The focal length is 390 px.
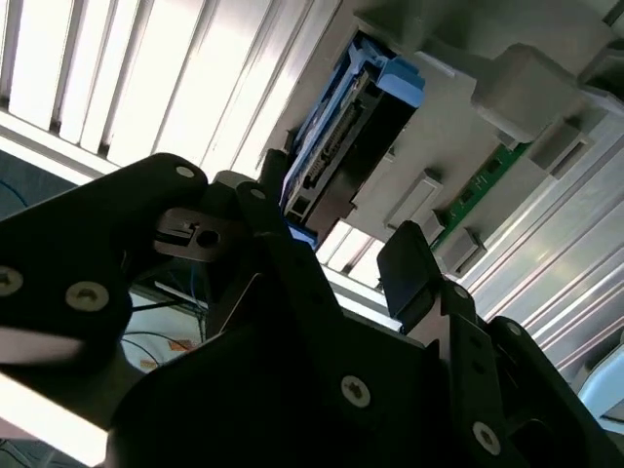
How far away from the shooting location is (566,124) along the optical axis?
282 mm

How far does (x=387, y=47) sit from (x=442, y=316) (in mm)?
189

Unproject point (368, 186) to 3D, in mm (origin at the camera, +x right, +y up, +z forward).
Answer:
(46, 36, 310)

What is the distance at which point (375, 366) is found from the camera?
0.238 feet

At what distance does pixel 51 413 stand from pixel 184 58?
0.27 metres

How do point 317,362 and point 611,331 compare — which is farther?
point 611,331

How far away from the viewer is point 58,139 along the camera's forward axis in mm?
315

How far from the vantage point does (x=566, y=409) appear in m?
0.09

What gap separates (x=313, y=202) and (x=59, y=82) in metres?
0.25

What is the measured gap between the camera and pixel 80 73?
28.8cm

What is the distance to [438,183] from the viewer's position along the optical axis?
30.4 centimetres

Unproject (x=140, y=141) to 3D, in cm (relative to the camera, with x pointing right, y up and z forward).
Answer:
(-14.0, 7.4, 31.5)

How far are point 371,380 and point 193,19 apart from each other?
0.28 meters

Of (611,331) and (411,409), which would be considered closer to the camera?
(411,409)

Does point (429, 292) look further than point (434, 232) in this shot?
No

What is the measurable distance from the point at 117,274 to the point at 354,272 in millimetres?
316

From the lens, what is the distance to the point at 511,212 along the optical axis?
32.6 cm

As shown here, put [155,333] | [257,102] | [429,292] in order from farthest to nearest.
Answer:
[155,333] > [257,102] > [429,292]

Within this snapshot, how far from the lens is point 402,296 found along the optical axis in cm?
13.3

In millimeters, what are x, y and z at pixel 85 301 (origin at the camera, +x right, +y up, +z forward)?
(-37, -11, 63)

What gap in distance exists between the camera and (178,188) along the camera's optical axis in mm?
98

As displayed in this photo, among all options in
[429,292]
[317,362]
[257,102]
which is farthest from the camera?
[257,102]
